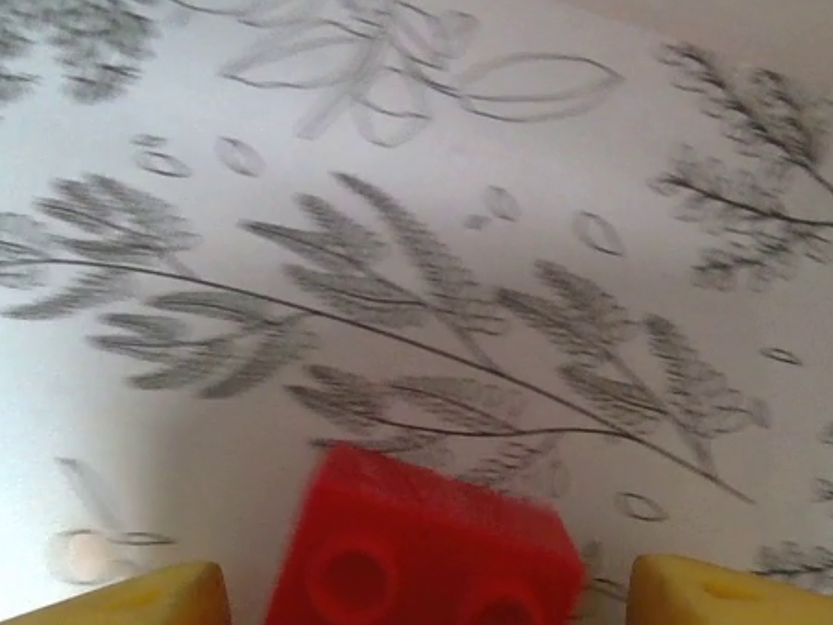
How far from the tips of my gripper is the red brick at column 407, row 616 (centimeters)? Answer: 1.9 centimeters
